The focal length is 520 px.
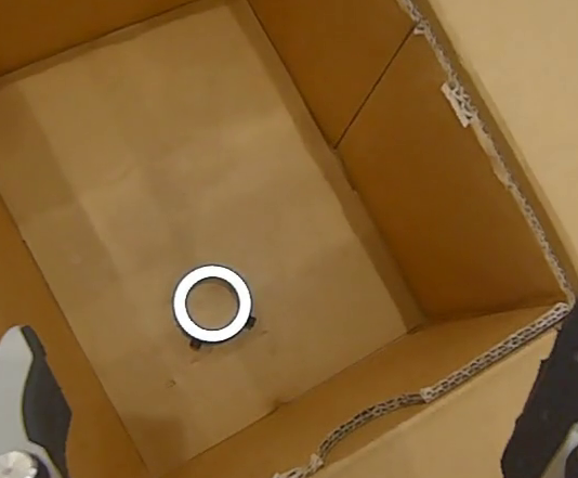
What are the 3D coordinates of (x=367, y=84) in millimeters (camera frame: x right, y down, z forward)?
(45, -90, 311)

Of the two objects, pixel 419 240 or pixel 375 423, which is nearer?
pixel 375 423

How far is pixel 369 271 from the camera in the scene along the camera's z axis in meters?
0.374

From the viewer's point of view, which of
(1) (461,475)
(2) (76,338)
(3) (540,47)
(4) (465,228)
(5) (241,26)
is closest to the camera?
(1) (461,475)

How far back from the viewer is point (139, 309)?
1.133ft

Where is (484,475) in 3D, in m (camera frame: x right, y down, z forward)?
(0.073, 0.089, 0.181)

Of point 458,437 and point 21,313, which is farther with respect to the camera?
point 21,313

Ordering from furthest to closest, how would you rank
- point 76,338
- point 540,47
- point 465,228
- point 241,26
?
1. point 241,26
2. point 76,338
3. point 465,228
4. point 540,47

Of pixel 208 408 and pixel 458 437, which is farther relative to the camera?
pixel 208 408

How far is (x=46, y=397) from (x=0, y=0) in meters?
0.287

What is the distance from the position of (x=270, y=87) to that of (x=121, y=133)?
11.1 cm

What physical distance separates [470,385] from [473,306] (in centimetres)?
10.6

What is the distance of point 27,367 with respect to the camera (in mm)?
103

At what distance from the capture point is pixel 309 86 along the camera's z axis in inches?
15.14

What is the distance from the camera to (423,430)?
0.198m

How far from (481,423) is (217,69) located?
0.303m

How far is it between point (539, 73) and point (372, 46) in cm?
9.2

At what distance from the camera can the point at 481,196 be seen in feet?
0.842

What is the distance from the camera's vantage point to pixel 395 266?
37.7 centimetres

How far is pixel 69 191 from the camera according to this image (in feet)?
1.168

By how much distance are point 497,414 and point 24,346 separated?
6.77 inches

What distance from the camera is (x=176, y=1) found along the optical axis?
388 mm

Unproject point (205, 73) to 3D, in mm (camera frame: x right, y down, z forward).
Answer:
(-61, -118, 388)
